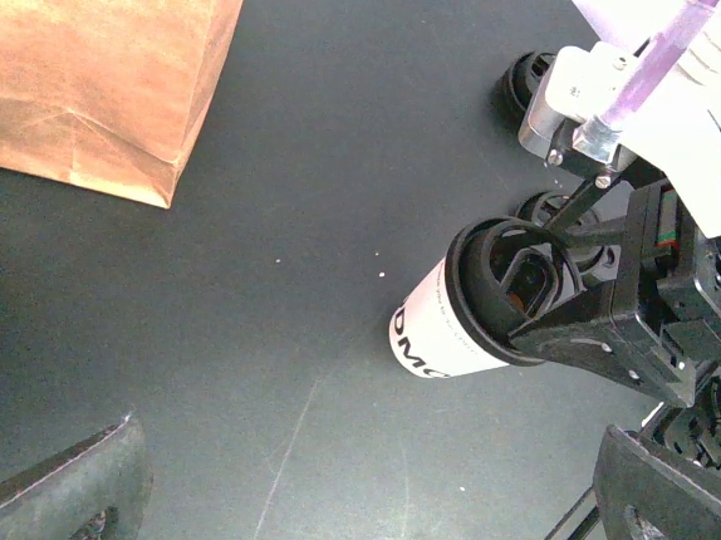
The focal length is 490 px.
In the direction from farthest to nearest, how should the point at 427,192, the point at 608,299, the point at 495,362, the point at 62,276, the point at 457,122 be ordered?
1. the point at 457,122
2. the point at 427,192
3. the point at 62,276
4. the point at 495,362
5. the point at 608,299

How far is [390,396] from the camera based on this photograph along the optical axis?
340 millimetres

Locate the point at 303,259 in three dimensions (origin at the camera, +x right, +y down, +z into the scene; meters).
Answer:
(-0.041, -0.007, 0.356)

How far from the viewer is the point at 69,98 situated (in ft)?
0.827

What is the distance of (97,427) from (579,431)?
0.348 meters

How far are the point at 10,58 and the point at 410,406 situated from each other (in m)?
0.297

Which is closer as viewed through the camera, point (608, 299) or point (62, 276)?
point (608, 299)

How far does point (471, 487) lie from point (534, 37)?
1.725 ft

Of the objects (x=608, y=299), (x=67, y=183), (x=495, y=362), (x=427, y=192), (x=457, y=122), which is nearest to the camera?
(x=608, y=299)

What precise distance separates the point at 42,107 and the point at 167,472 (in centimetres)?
20.6

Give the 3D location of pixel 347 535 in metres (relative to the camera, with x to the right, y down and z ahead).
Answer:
(-0.008, 0.161, 0.293)

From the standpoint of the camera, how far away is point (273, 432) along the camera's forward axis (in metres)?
0.301

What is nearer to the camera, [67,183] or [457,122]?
[67,183]

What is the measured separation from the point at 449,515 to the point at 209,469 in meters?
0.160

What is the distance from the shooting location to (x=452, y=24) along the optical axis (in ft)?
1.775

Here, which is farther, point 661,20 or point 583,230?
point 661,20

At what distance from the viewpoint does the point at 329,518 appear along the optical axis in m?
0.293

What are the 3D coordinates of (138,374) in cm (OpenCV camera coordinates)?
(-12.8, 6.1, 28.5)

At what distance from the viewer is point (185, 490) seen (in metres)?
0.270

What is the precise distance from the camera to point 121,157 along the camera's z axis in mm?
289

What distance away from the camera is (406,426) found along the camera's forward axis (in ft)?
1.100

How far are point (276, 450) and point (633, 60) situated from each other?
0.268m

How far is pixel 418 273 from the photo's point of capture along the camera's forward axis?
0.391m
